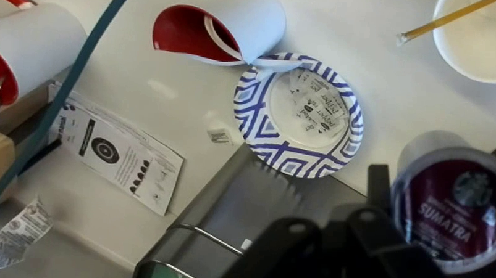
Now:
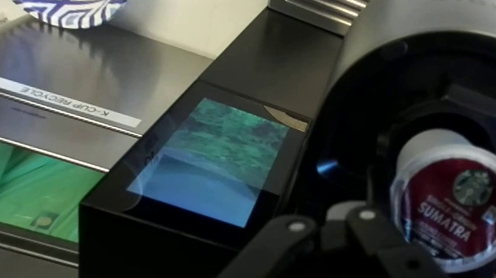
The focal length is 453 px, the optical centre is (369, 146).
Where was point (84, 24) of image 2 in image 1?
[304, 173]
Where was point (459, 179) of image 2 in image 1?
moved
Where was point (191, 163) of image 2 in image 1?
out of view
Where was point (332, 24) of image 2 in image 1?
out of view
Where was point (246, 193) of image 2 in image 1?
out of view
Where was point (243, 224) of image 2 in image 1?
out of view
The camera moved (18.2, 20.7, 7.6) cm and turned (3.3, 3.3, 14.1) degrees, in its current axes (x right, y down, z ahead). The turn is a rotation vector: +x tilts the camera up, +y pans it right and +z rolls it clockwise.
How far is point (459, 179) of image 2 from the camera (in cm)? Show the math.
Same point in image 1: it moved, so can't triangulate
Depth: about 15.6 cm
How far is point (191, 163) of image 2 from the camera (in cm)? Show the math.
Same point in image 1: out of view, so can't triangulate
Depth: about 23.7 cm
